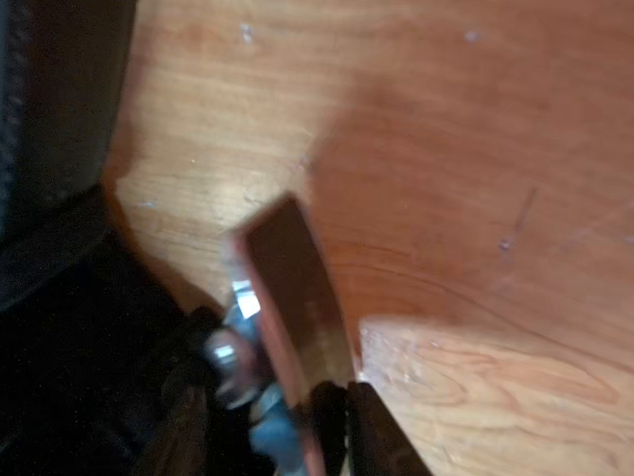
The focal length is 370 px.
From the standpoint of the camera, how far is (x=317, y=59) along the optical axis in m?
0.097

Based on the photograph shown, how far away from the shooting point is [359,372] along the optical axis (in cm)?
12.3

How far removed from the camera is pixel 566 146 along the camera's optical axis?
0.096 meters

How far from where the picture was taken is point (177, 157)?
0.110 m

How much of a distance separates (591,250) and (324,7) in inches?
3.53

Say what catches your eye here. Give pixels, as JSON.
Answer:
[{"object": "buckle", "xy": [241, 329]}]

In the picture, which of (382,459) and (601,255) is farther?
(601,255)

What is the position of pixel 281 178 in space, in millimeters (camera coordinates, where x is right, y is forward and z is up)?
(-11, 108, 17)

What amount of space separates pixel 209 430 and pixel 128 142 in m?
0.084

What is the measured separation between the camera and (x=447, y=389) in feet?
0.396

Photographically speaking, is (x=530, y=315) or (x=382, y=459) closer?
(x=382, y=459)

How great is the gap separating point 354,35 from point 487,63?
0.109ft

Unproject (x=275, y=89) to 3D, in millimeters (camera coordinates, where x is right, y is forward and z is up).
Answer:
(-12, 101, 39)

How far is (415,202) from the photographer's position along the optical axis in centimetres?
10.5

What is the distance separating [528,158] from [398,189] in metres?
0.032

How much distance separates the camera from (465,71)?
9.3 cm

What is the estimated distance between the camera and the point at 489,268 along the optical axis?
0.353 feet
